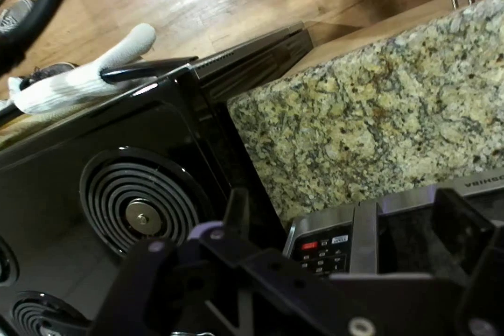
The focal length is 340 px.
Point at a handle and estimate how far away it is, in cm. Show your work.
Pixel: (365, 238)
Opposite edges: (352, 236), (378, 236)
Size in the image = 378 - 352 = 26 px
True size ≈ 2.6 cm
Depth = focal length × true size / size in the image = 340 × 2.6 / 26 = 34.0 cm
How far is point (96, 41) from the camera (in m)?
1.41
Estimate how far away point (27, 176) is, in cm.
55.6
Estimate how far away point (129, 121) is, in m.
0.46
